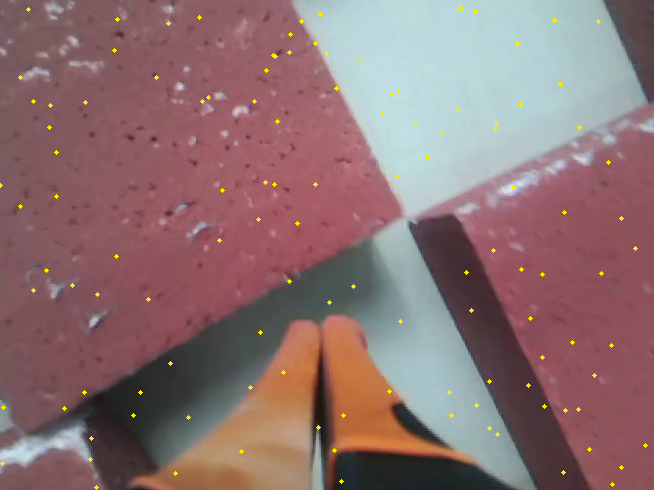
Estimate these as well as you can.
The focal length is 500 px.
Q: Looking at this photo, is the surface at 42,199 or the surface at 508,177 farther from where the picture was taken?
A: surface at 508,177
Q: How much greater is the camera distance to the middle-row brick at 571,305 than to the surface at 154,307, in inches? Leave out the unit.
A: 0.8
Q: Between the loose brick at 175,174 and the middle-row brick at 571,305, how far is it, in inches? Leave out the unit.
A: 4.9
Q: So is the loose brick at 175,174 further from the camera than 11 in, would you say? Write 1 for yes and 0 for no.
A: 0
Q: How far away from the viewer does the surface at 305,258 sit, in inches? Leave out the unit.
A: 5.6
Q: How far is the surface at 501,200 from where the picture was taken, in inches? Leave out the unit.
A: 6.1
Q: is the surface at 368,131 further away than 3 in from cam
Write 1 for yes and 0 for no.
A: 1
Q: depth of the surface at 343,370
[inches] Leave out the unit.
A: 3.6
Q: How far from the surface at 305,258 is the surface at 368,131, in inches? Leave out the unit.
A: 3.0
